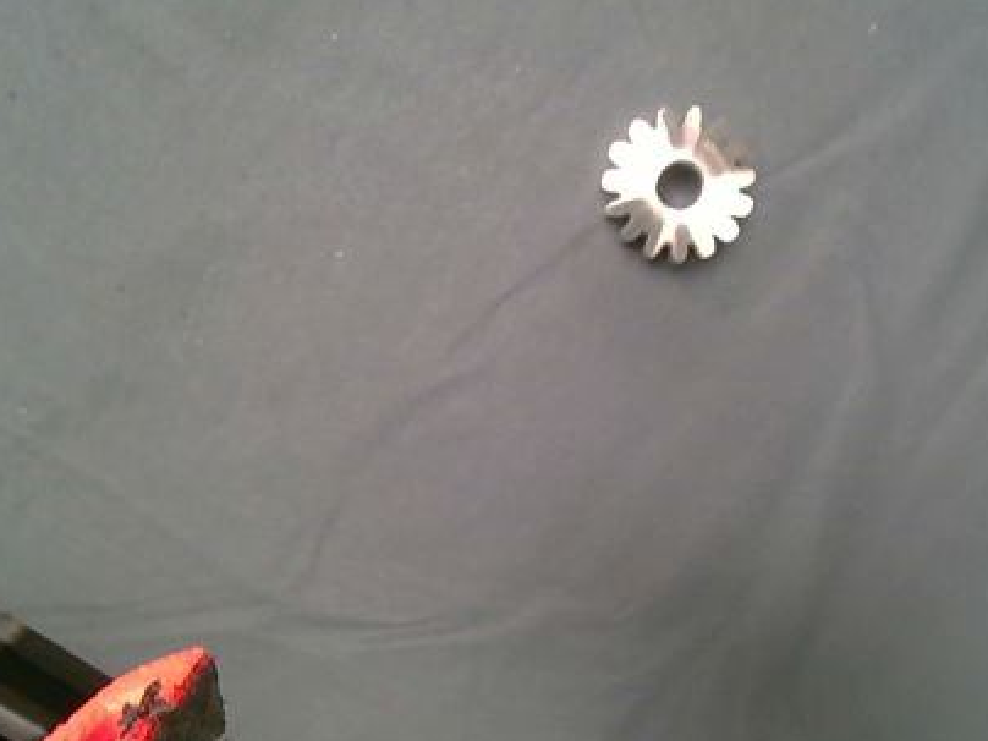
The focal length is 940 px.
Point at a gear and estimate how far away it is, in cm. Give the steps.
Location: (678, 184)
Endpoints: (628, 136), (723, 244)
Size in the image = √((723 − 628)² + (244 − 136)²) = 144 px
True size ≈ 4.9 cm
Distance = focal length × true size ÷ size in the image = 940 × 4.9 ÷ 144 = 32.0 cm
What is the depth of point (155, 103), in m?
0.338
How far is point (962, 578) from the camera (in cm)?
37.3
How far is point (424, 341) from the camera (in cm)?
35.6
